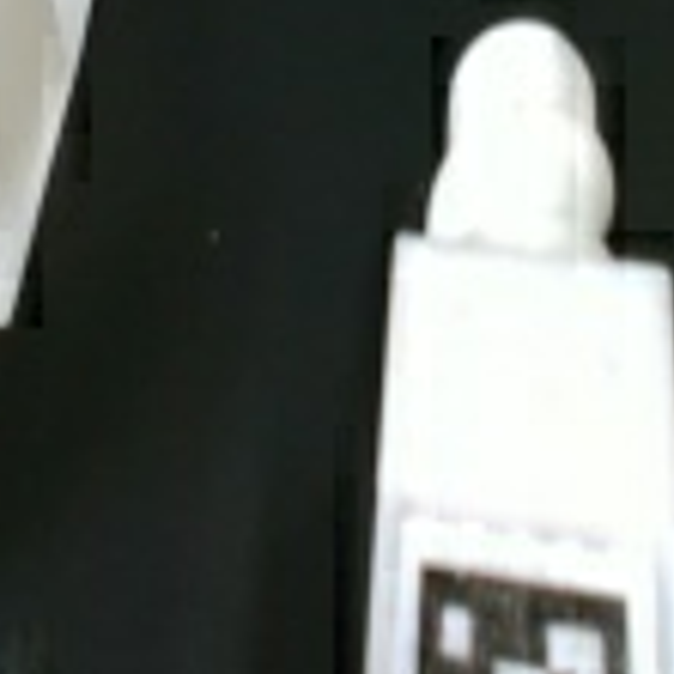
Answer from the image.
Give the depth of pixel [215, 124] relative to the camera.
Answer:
Roughly 153 mm from the viewpoint.
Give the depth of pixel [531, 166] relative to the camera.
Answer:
Roughly 112 mm from the viewpoint.
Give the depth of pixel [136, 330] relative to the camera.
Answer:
Roughly 141 mm from the viewpoint.
